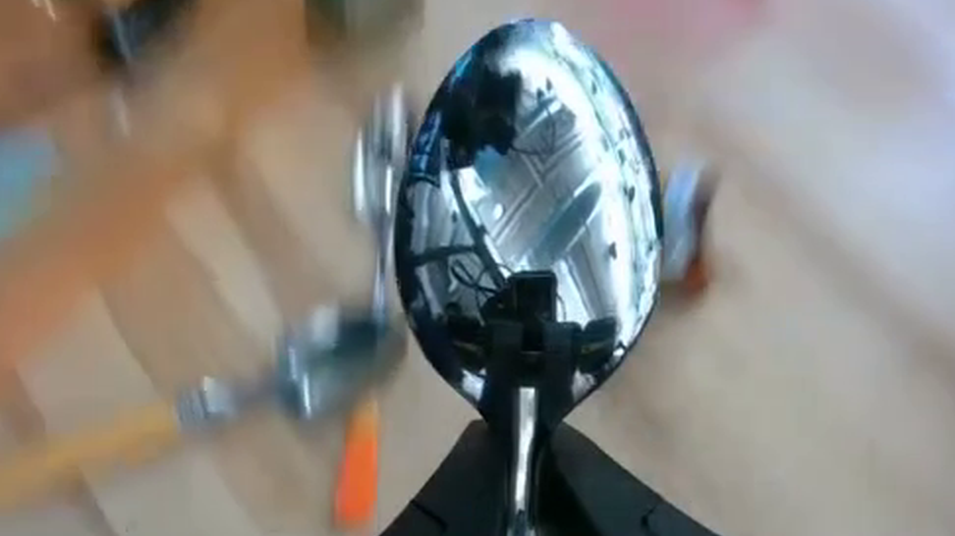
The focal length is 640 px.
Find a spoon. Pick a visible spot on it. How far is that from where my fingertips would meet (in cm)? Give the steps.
Where the fingertips would meet: pixel (530, 456), depth: about 10.9 cm
Spoon: pixel (338, 354), depth: about 24.3 cm
Forward = object depth - fingertip depth = 24.3 - 10.9 = 13.4 cm
Right of the fingertips: about -5.9 cm
Down from the fingertips: about -1.6 cm
Total distance = sqrt(forward^2 + right^2 + down^2) = sqrt(13.4^2 + (-5.9)^2 + (-1.6)^2) = 14.7 cm
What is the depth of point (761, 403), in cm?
25.6
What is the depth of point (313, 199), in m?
0.284
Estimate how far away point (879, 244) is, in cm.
27.1
